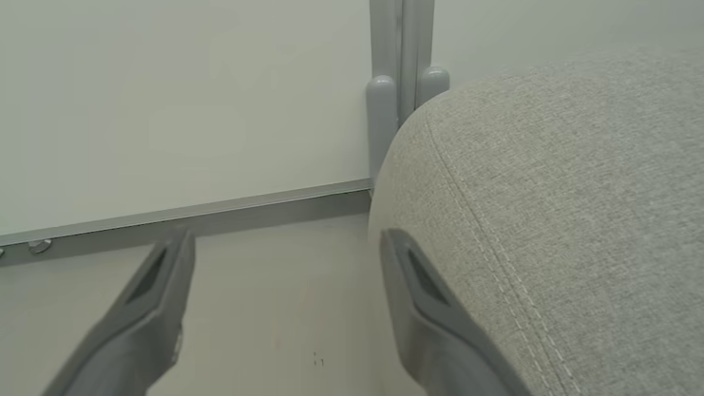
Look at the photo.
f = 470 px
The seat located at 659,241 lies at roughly 20.4 cm from the camera.
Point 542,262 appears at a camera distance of 21.8 cm.
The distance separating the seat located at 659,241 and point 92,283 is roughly 70.6 cm.
